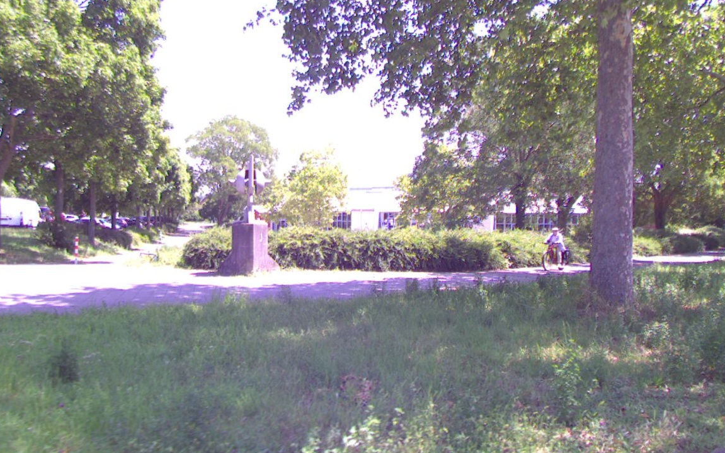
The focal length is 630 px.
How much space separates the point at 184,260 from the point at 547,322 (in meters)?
12.7

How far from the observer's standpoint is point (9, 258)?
19.7 m

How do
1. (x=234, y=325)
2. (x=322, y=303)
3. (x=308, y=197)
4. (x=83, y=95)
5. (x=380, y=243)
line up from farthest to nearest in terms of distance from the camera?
(x=308, y=197) → (x=83, y=95) → (x=380, y=243) → (x=322, y=303) → (x=234, y=325)

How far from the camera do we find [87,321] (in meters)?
8.34

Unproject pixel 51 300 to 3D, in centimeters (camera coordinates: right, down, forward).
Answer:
(-599, 138, 1150)

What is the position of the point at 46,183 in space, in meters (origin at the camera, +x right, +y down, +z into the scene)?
(-19.06, -2.49, 35.87)

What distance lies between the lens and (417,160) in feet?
116

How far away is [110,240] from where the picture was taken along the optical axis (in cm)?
4405

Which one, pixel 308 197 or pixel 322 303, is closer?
pixel 322 303

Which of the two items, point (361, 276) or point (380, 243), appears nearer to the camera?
point (361, 276)

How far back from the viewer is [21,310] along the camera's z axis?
10.3 metres

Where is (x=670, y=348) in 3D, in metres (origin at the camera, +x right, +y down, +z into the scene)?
(3.39, 1.30, 7.38)

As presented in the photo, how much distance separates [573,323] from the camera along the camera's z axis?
8.92m

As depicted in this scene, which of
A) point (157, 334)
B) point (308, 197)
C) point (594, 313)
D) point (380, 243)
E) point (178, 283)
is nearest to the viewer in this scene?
point (157, 334)

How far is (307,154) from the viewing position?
58985 millimetres

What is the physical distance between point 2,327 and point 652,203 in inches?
2368

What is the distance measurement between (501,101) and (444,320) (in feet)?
34.2

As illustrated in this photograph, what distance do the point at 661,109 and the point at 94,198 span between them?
3701 cm

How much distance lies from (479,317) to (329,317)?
7.46ft

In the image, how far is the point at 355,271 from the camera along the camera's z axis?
19009 mm

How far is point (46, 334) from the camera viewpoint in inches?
281

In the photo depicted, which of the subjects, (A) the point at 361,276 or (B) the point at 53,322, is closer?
(B) the point at 53,322

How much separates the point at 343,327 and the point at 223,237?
37.4ft
